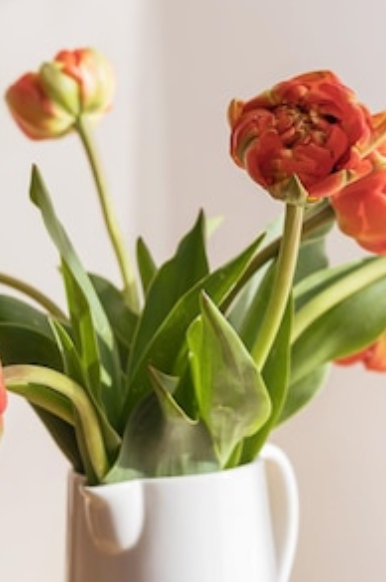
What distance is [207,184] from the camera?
1196 millimetres

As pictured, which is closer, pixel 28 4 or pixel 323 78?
pixel 323 78

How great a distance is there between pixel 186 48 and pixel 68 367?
1.45ft

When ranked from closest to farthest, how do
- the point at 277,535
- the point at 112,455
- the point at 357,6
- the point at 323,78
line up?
the point at 323,78 < the point at 112,455 < the point at 277,535 < the point at 357,6

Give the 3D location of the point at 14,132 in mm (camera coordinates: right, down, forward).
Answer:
(-143, -127, 1168)

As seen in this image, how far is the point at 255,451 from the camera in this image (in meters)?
0.86

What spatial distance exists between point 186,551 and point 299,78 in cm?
27

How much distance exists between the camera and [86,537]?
830mm

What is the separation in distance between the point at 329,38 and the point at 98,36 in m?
0.19

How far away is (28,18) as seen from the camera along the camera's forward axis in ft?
3.81

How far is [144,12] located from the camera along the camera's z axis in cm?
118

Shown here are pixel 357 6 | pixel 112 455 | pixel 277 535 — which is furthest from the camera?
pixel 357 6

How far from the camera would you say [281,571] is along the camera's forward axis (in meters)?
0.92

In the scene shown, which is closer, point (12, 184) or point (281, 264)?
point (281, 264)

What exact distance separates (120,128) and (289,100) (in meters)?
0.50

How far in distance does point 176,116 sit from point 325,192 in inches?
20.1

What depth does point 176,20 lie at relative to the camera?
1179mm

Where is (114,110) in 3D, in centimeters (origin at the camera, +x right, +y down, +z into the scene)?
(-6, -15, 118)

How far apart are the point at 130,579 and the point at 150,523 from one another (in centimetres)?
3

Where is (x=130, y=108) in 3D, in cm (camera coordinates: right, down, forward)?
(-5, -15, 118)

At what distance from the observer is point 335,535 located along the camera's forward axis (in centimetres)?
124

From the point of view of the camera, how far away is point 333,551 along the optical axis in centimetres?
124
